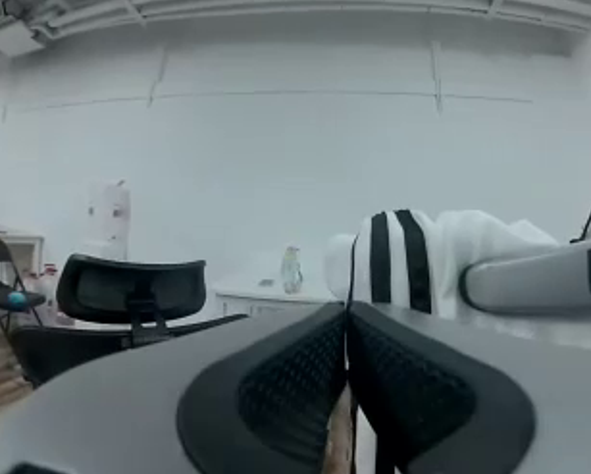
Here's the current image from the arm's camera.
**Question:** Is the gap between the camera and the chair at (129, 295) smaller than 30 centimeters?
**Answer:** No.

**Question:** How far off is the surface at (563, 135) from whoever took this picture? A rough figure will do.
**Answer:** 165 centimeters.

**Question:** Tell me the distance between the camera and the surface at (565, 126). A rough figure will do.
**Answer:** 164 centimeters.

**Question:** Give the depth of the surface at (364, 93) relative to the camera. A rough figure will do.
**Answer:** 198 centimeters.

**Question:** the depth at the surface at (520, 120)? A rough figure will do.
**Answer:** 173 centimeters.

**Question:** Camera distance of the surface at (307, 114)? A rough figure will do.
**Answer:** 207 centimeters.

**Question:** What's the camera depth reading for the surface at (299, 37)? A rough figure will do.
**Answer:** 207 centimeters.

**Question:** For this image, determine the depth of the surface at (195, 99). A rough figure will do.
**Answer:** 226 centimeters.

